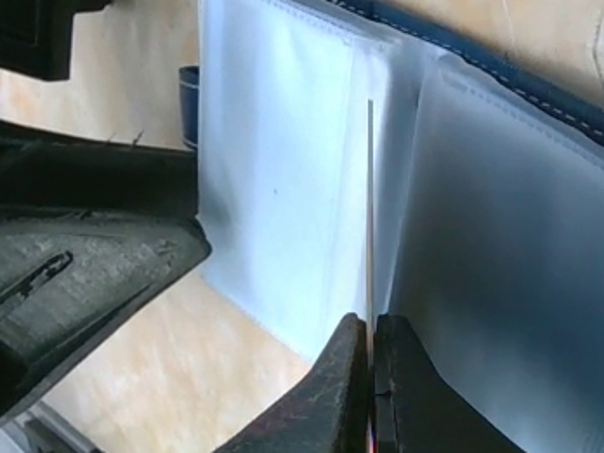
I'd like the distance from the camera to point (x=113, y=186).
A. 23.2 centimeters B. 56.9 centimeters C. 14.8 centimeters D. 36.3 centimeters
A
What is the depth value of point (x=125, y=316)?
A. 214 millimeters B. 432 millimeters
A
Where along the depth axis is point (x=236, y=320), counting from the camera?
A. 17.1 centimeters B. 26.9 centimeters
B
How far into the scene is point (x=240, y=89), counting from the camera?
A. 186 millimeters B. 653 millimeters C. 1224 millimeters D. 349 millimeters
A
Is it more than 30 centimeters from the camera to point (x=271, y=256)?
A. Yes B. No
B
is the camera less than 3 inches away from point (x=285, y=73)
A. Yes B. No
B
